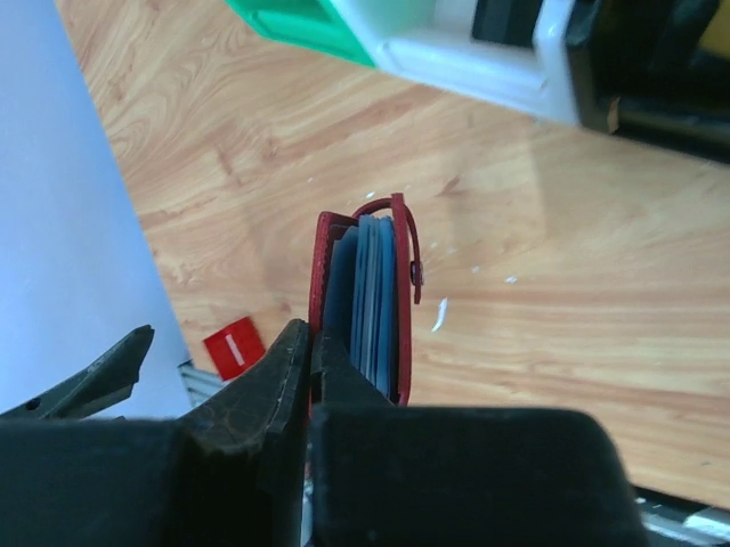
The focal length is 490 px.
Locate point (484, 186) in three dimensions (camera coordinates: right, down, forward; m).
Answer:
(0.073, -0.054, 0.309)

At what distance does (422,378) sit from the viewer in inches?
16.30

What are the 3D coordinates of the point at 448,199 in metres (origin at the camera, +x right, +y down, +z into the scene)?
(0.055, -0.049, 0.332)

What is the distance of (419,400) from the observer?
1.401ft

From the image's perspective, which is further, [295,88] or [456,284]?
[295,88]

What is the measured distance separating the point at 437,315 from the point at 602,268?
0.13 metres

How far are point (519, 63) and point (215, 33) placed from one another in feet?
1.08

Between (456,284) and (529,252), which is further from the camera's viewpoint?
(456,284)

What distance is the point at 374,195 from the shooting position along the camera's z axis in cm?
37.8

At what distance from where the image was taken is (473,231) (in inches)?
12.86

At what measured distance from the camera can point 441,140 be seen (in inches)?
12.52

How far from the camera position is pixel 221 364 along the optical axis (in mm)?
637

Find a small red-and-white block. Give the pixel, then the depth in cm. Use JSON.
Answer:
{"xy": [234, 347], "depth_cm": 59.0}

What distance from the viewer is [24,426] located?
3.3 cm

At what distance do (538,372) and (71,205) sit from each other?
2.369 feet

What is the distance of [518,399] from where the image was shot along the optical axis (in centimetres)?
35.2

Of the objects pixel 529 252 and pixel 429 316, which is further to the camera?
pixel 429 316

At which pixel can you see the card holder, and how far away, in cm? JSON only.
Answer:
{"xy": [323, 258], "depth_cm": 14.2}

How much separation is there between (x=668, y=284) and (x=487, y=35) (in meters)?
0.15
